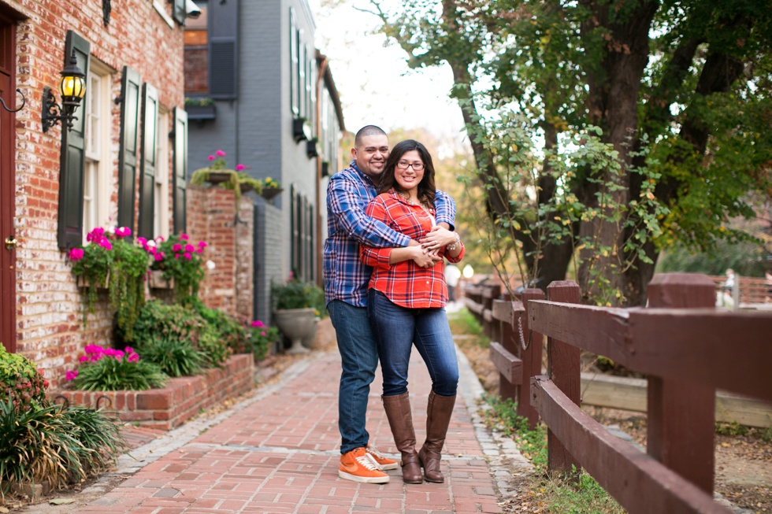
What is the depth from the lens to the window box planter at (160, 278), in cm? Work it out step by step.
Opposite edges: (148, 279), (173, 279)
Actual span across the line of sight ~ 25.6 cm
Span in pixels = 173 - 148 = 25 px
Focal length ~ 770 px
Depth = focal length * actual span / span in pixels = 770 * 25.6 / 25 = 788.5 cm
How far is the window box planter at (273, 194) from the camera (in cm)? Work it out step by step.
Opposite edges: (261, 191), (281, 191)
Actual span across the line of sight ~ 32.0 cm
Span in pixels = 281 - 261 = 20 px
Depth = focal length * actual span / span in pixels = 770 * 32.0 / 20 = 1232.0 cm
